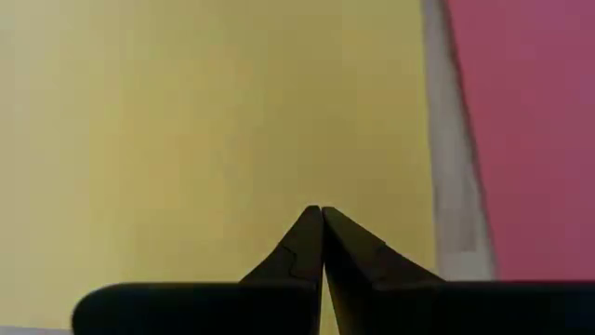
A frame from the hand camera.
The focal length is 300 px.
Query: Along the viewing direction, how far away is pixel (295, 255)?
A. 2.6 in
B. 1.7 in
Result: A
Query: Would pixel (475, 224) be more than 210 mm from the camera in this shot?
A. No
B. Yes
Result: A
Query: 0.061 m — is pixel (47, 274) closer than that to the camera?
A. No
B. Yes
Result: A
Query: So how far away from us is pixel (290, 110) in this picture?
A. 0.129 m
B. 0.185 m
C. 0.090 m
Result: A
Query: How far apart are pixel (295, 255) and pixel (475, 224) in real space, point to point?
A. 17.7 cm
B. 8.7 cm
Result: B
